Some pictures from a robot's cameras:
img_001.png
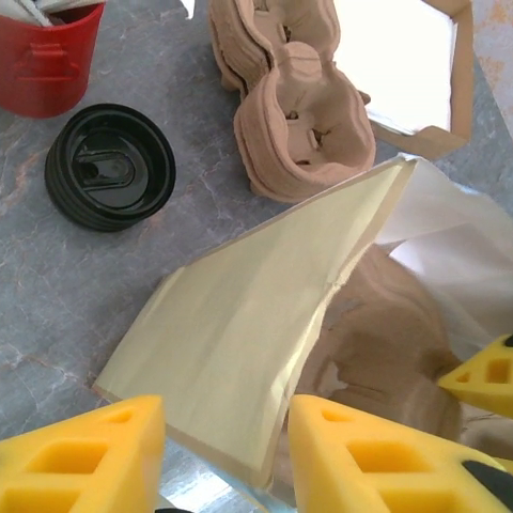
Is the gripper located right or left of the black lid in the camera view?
right
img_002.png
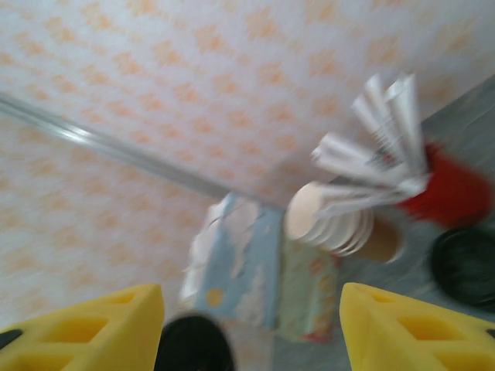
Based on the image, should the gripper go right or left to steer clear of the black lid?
left
